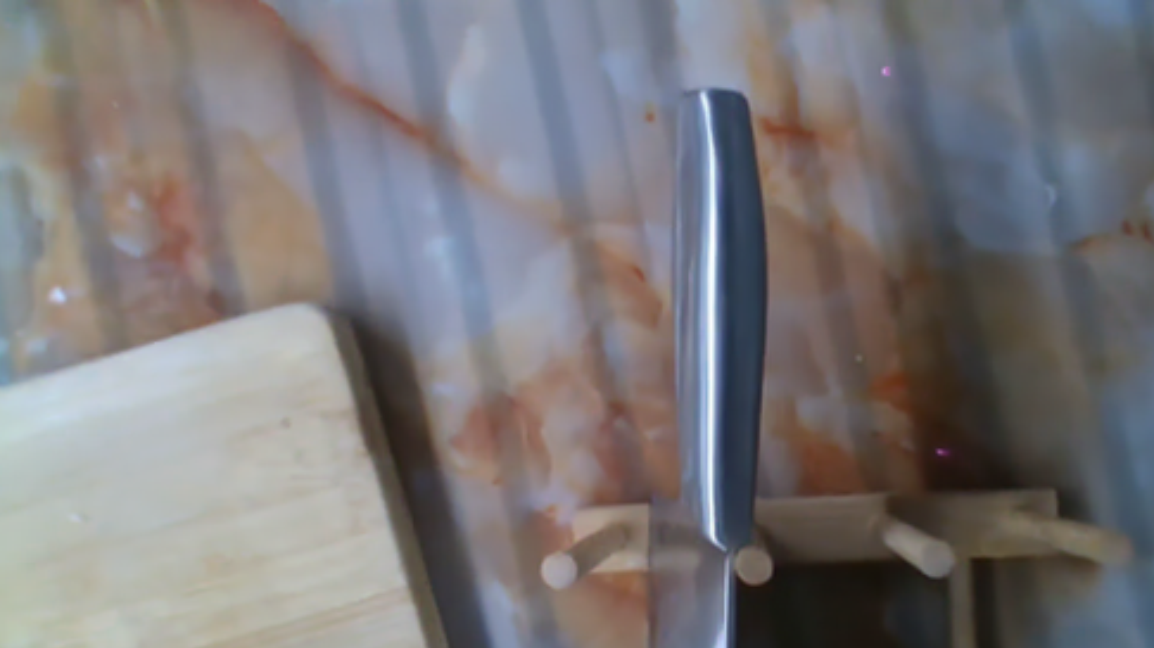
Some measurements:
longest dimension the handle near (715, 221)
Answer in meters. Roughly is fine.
I'd put the handle near (715, 221) at 0.12 m.
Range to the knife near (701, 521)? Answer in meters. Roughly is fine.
The camera is 0.27 m from the knife near (701, 521).
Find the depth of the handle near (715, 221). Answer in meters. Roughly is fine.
Maybe 0.27 m.
